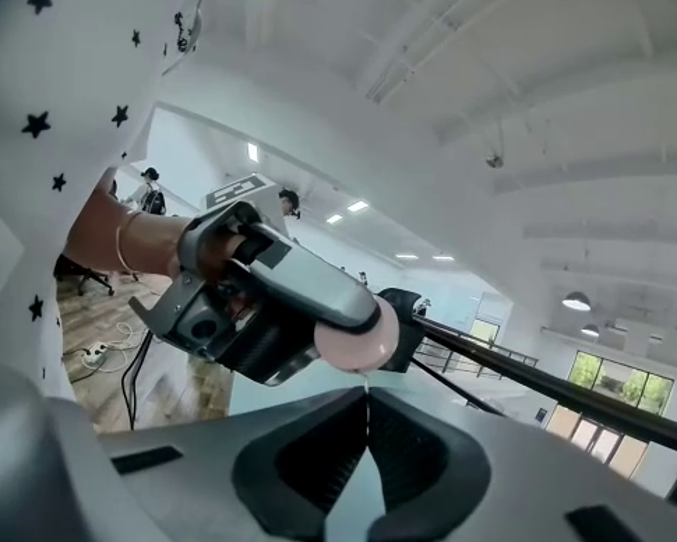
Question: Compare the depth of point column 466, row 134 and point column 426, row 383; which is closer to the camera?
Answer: Point column 426, row 383, by the look of it.

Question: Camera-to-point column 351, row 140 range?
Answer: It's roughly 2.45 metres from the lens.

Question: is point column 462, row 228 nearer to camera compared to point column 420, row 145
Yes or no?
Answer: no

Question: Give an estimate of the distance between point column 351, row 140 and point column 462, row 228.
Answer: I get 2.26 metres.

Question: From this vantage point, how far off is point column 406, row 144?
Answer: Maybe 2.62 metres.

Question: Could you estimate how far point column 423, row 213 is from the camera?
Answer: The camera is 2.91 metres from point column 423, row 213.

